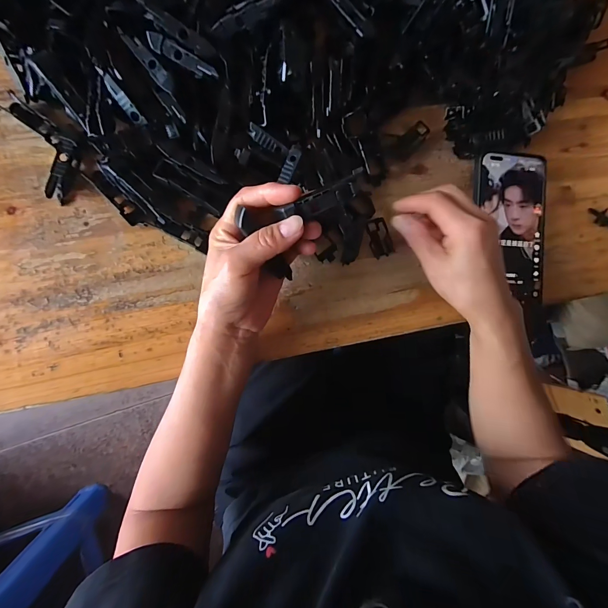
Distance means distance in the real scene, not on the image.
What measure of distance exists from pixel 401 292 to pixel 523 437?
0.182m

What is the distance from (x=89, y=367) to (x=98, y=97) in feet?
0.750

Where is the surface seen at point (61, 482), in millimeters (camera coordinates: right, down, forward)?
(-693, 511, 891)

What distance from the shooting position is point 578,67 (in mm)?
366

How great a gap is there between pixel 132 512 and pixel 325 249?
301 mm

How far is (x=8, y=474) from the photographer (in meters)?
0.896

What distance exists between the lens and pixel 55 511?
0.865 m

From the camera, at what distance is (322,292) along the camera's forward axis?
1.017 ft

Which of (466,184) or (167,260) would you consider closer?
(167,260)

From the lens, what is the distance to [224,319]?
231mm

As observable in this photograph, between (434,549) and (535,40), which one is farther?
(535,40)

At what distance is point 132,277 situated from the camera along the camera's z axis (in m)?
0.286

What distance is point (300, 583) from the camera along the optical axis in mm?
201

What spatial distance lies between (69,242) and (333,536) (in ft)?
1.080

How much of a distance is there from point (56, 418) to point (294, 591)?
103.5cm

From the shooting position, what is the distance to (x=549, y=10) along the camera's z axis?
0.987 ft

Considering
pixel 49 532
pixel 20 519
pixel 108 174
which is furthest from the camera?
pixel 20 519

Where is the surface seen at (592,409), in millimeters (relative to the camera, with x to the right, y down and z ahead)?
(803, 294, 867)

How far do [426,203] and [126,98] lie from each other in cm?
26.6

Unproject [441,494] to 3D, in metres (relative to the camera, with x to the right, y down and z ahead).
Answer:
(0.102, 0.142, 0.231)

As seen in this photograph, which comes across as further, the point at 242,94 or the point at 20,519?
the point at 20,519

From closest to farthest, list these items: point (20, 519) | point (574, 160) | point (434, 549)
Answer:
1. point (434, 549)
2. point (574, 160)
3. point (20, 519)

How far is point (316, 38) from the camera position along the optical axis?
30.7cm
